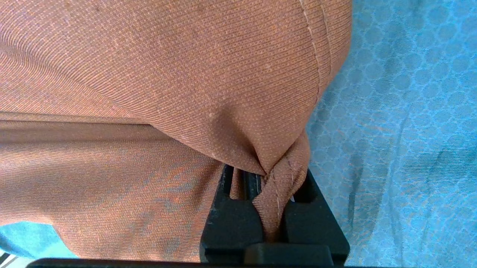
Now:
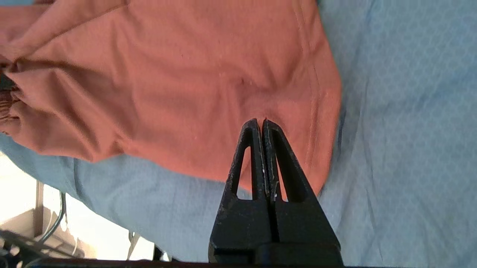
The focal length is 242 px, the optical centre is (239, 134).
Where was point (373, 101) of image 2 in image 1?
[412, 153]
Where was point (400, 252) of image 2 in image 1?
out of view
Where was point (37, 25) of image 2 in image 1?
out of view
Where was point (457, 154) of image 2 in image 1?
out of view
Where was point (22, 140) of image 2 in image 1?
out of view
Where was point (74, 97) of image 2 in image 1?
out of view
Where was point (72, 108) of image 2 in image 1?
out of view
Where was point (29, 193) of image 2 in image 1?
out of view
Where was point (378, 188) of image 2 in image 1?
out of view
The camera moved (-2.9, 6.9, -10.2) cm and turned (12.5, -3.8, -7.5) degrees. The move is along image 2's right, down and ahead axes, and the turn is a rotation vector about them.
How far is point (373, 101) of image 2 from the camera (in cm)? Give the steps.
Same point in image 1: (412, 153)
Lens distortion: small
With the camera's turn undone = (412, 153) rotated by (-12.5, 3.8, 7.5) degrees = (440, 237)
Shift in y = 237 - 101 = 136 px
Pixels from centre = 237 - 134 = 103 px
Depth = (focal length × move down - pixels from centre × move ahead) / shift = (242 × 6.9 - 103 × (-10.2)) / 136 = (1669.8 - (-1050.6)) / 136 = 2720.4 / 136 = 20.0 cm
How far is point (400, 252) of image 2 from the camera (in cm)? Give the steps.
Same point in image 1: out of view, so can't triangulate
Depth ≈ 20.4 cm
